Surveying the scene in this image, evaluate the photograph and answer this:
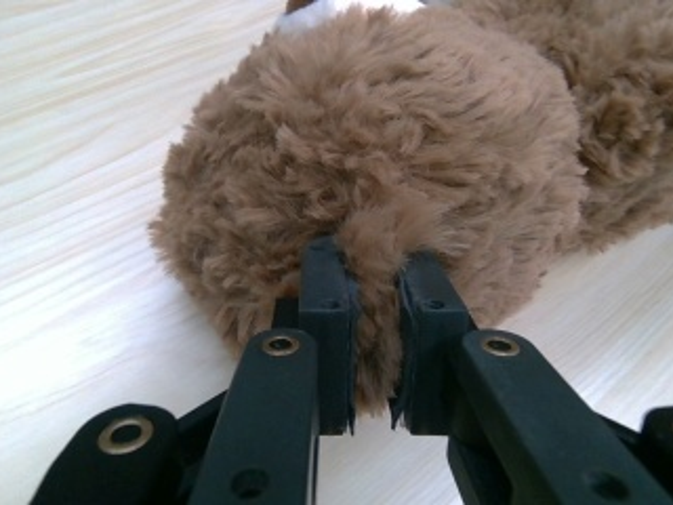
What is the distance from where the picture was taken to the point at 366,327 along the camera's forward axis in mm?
92

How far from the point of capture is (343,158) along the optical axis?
98mm

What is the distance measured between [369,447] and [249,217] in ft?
0.36

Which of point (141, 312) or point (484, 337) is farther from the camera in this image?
point (141, 312)

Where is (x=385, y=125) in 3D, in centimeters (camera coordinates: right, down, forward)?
(1.0, -2.7, 9.8)

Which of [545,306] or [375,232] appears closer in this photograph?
[375,232]

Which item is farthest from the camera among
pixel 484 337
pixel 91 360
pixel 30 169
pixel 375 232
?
pixel 30 169

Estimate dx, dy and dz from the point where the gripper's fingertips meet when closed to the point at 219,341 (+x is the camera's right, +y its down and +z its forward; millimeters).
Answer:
(-54, 29, 70)

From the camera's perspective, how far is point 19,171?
0.689 ft

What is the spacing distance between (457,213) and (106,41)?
25.6 cm

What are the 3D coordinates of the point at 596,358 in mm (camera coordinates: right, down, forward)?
(115, 47, 204)

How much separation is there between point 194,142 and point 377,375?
0.242 feet

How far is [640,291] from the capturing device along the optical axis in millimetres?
225

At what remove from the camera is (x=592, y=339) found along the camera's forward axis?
20.9 centimetres

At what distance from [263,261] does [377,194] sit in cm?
3.3

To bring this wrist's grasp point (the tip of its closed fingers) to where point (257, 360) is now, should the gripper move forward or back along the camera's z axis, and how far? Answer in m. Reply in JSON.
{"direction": "back", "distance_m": 0.046}

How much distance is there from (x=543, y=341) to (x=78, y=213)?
0.711 feet

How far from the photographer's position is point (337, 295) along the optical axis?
83 millimetres

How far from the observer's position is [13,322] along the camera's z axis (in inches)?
6.90

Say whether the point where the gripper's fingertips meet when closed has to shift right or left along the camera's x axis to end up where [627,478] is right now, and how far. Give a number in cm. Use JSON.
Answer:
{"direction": "right", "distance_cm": 2.3}

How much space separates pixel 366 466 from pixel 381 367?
97 millimetres

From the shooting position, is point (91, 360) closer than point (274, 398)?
No

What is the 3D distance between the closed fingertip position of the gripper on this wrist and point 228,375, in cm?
9.0

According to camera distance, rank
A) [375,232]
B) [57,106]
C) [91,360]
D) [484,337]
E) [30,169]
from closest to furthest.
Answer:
1. [484,337]
2. [375,232]
3. [91,360]
4. [30,169]
5. [57,106]

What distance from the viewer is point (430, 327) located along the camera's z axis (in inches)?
3.05

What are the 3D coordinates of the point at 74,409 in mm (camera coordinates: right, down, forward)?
(-96, 58, 164)

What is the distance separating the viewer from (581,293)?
220 mm
